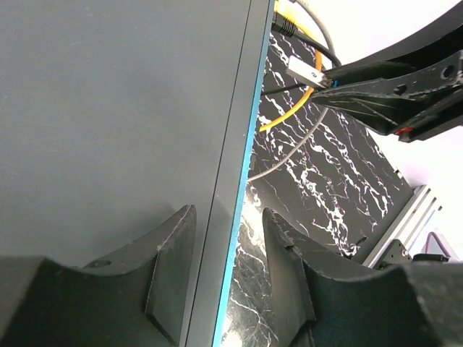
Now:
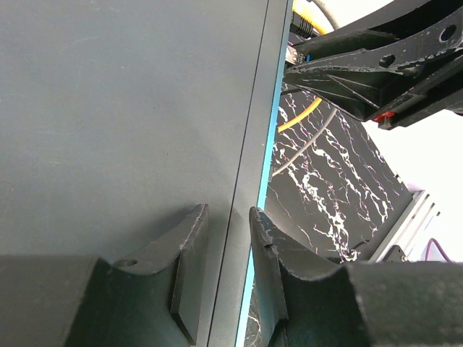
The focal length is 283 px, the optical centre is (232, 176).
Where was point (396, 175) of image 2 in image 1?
[396, 170]
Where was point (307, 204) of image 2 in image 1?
[306, 200]
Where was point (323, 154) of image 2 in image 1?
[322, 150]
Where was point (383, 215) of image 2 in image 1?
[383, 210]
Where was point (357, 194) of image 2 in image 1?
[356, 189]
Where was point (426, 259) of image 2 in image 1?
[426, 252]
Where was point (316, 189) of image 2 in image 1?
[315, 184]
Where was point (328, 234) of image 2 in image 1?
[327, 229]
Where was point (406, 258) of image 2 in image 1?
[407, 252]
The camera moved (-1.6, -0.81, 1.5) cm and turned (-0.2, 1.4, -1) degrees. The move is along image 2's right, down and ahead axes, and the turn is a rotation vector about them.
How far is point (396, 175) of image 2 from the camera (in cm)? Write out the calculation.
Same point in image 1: (396, 170)
Lens distortion: small
Corrected for the turn = (396, 170) rotated by (0.2, -1.4, 1) degrees = (387, 172)
Parallax in x = 387 - 396 = -9 px, too small to triangulate
Depth ≈ 73.8 cm
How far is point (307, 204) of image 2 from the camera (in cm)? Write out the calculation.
Same point in image 1: (306, 200)
Lens distortion: small
Corrected for the turn = (306, 200) rotated by (0.2, -1.4, 1) degrees = (298, 200)
Parallax in x = 298 - 307 = -9 px, too small to triangulate
Depth ≈ 58.8 cm
